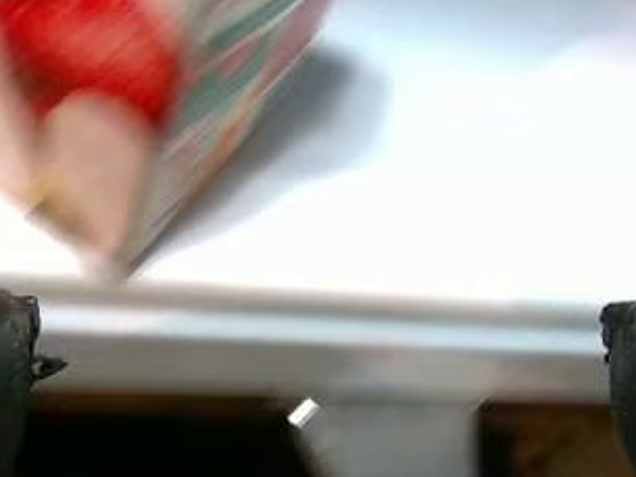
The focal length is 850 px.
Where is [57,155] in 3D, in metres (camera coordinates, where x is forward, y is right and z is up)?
(0.136, -0.043, 0.014)

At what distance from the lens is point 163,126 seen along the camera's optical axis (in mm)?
126

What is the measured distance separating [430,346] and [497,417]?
37 millimetres

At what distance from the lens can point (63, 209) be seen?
0.472 ft

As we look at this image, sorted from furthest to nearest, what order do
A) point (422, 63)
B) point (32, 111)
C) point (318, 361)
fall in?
point (422, 63) → point (318, 361) → point (32, 111)

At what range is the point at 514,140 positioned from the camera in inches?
7.83

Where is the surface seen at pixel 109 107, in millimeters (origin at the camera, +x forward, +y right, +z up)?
(126, -32, 20)

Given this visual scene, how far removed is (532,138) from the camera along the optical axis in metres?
0.202

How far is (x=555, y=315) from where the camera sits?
0.557 feet

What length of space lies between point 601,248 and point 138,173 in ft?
0.336

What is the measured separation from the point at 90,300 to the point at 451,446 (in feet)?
0.267

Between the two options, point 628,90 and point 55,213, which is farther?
point 628,90

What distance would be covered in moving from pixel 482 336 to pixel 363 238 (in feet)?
0.098

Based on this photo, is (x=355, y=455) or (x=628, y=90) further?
(x=628, y=90)

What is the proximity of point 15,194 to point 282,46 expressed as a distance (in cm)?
5.5

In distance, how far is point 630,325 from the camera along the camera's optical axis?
99 millimetres

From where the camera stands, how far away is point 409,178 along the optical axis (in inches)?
7.10

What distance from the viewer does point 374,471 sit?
0.563 ft

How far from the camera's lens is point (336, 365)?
163 millimetres

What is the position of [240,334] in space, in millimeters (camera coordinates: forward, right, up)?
(152, -14, -17)

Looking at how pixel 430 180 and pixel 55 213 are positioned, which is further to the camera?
pixel 430 180

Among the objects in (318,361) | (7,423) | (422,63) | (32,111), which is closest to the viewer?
(7,423)

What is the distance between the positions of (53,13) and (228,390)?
0.261 ft
